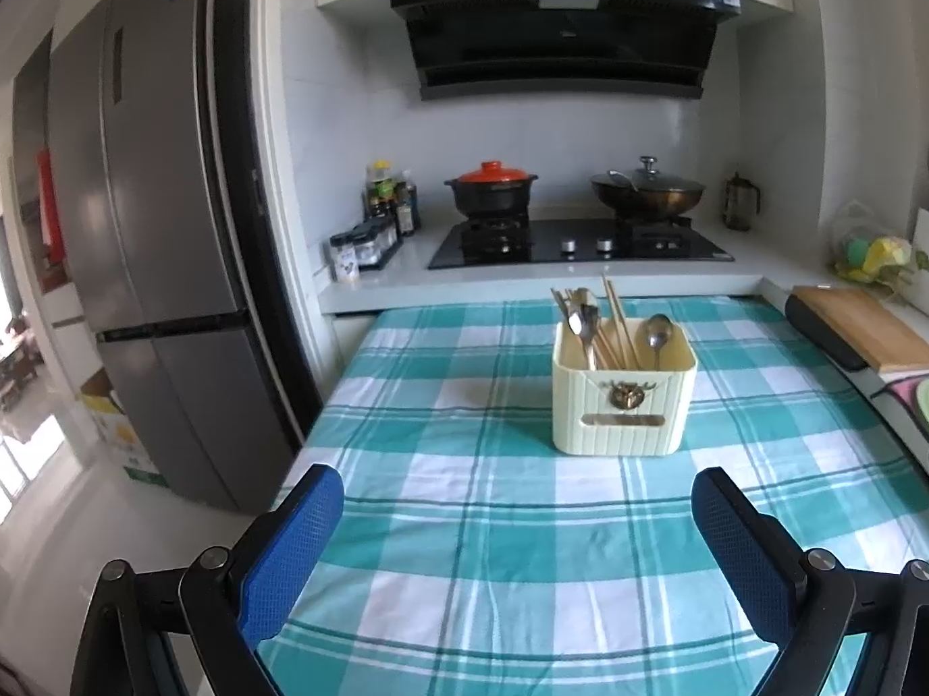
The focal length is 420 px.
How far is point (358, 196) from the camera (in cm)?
112.5
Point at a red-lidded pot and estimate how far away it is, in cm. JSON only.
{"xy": [490, 191], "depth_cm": 99.9}
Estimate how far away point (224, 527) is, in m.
1.171
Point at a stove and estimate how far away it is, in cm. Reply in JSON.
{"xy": [486, 240], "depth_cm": 106.3}
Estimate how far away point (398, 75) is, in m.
1.109
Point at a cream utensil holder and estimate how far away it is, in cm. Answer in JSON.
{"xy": [603, 411], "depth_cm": 45.5}
